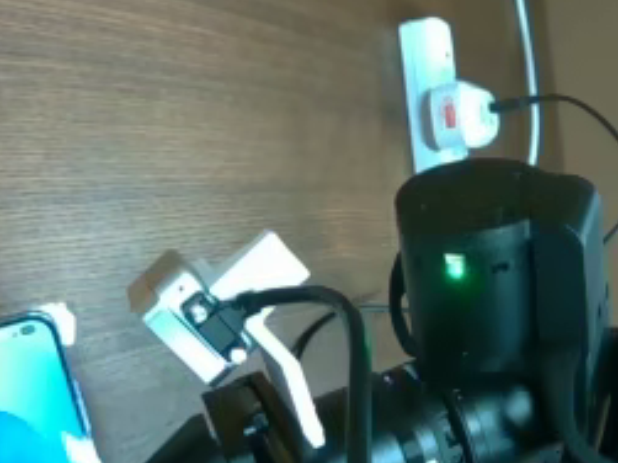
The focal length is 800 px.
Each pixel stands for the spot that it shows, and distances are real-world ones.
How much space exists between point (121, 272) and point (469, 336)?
171mm

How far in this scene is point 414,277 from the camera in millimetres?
268

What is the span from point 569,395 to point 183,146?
230 millimetres

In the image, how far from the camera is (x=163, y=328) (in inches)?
10.27

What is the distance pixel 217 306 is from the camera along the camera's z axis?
0.261m

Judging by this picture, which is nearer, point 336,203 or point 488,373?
point 488,373

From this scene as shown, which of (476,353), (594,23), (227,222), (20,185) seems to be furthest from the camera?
(594,23)

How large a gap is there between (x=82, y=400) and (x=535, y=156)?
0.638 metres

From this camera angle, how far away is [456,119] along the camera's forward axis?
581 mm

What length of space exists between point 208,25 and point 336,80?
0.125 metres

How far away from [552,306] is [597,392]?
0.047 m

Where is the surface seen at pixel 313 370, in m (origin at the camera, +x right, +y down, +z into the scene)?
(0.004, 0.083, 0.480)

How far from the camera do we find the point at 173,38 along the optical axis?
0.409 metres

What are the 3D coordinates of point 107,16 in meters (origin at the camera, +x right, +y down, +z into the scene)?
(-0.090, -0.098, 0.373)

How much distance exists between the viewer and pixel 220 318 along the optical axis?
0.262m

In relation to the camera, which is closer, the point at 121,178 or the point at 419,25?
the point at 121,178

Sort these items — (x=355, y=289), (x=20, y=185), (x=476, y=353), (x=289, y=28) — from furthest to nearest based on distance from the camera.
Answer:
(x=355, y=289), (x=289, y=28), (x=20, y=185), (x=476, y=353)

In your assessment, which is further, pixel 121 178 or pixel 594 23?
pixel 594 23

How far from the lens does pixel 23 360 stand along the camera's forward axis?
0.297 meters

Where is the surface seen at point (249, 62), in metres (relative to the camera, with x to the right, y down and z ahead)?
(-0.032, -0.095, 0.459)

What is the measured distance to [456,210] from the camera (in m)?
0.261

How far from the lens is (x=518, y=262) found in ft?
0.821

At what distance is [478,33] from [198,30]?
412 millimetres
